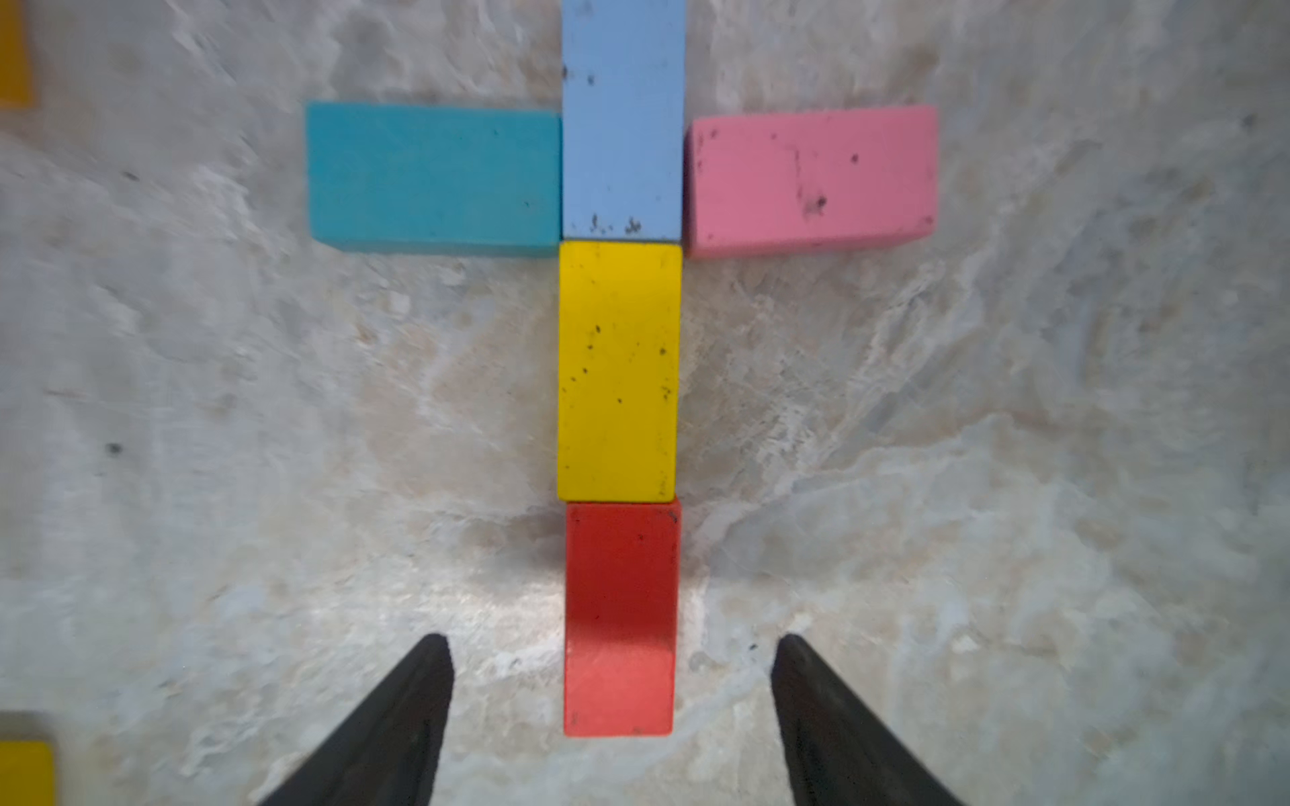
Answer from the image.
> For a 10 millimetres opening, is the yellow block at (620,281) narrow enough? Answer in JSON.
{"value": false}
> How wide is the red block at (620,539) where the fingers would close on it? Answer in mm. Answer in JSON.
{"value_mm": 29}
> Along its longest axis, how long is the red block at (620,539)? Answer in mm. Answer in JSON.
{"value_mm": 59}
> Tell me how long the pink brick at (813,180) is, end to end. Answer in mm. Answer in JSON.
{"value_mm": 62}
